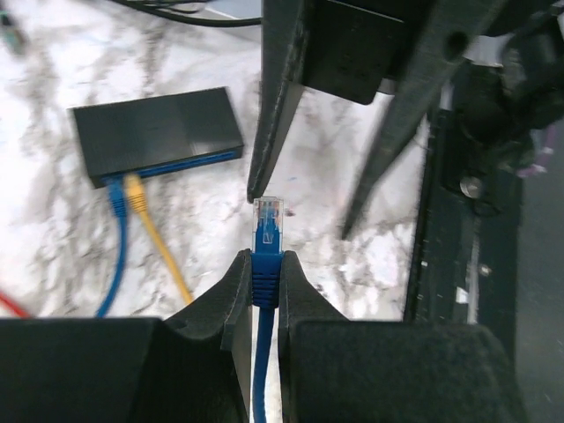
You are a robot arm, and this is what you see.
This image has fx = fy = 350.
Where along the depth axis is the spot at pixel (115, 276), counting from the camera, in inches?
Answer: Estimated at 11.2 inches.
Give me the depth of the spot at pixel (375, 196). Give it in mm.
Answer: It's roughly 379 millimetres from the lens.
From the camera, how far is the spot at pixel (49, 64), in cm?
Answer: Maybe 32.3 centimetres.
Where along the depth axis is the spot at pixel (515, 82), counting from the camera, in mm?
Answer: 332 millimetres, roughly.
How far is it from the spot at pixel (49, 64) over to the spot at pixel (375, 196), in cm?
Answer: My estimate is 34.9 centimetres.
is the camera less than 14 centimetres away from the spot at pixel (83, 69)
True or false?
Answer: False
